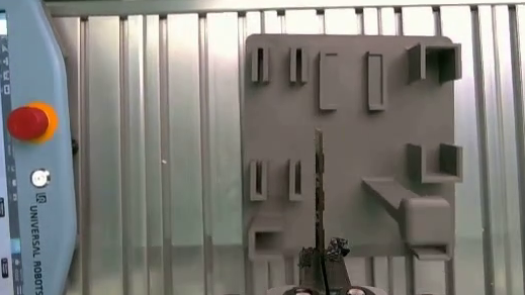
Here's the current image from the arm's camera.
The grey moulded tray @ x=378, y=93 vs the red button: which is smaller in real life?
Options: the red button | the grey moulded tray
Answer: the red button
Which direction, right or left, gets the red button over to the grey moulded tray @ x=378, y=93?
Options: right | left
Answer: right
